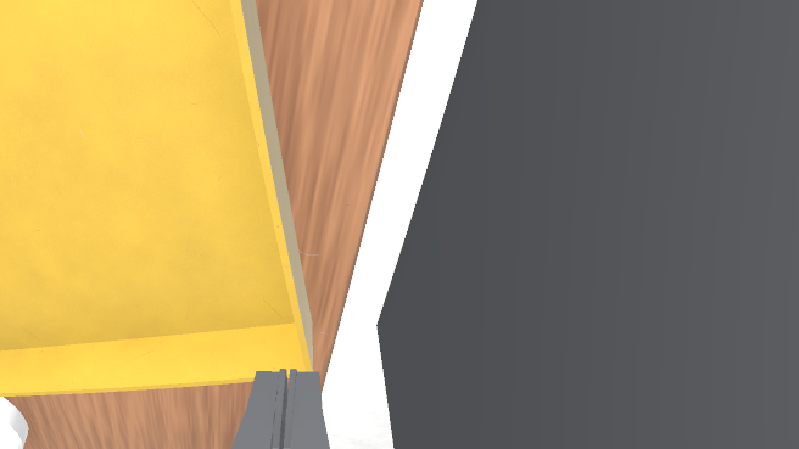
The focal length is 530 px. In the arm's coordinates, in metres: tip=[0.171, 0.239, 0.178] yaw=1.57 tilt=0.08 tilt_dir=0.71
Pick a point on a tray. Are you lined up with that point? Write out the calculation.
Tray: pixel (56, 197)
Going straight down, the gripper lands at: (296, 120)
Gap right in the picture ≈ -0.124 m
Gap up in the picture ≈ -0.030 m
Picture right, in the arm's axes = (cos(yaw), sin(yaw)) = (cos(1.57), sin(1.57)) = (0.001, 1.000)
Picture up, in the arm's axes = (-sin(yaw), cos(yaw)) = (-1.000, 0.001)
Move = gap right × picture right + gap up × picture up = -0.124 × (0.001, 1.000) + (-0.030) × (-1.000, 0.001) = (0.030, -0.124) m
New position = tip + move = (0.171, 0.239) + (0.030, -0.124) = (0.201, 0.115) m
Distance to move = √(0.030² + (-0.124)²) = 0.128 m
Lined up (within 0.02 m)? 0.128 ≥ 0.02, so no
